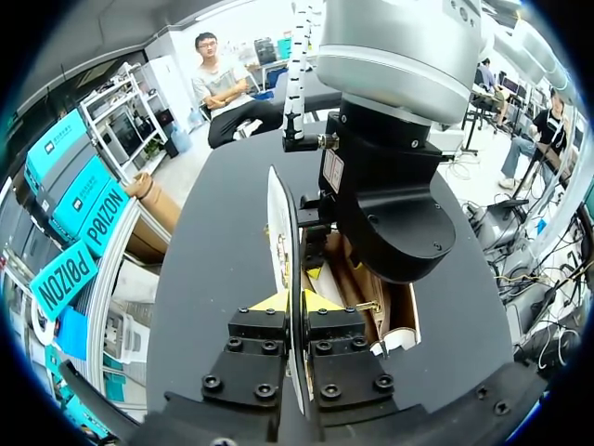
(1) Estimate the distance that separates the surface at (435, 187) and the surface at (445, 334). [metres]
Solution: ~0.316 metres
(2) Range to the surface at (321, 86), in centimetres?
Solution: ~102.0 centimetres
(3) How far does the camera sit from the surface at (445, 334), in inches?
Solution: ~7.7 inches
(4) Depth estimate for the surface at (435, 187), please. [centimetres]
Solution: ~36.6 centimetres
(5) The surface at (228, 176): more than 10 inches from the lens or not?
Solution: Yes
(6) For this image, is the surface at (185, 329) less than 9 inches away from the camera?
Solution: No
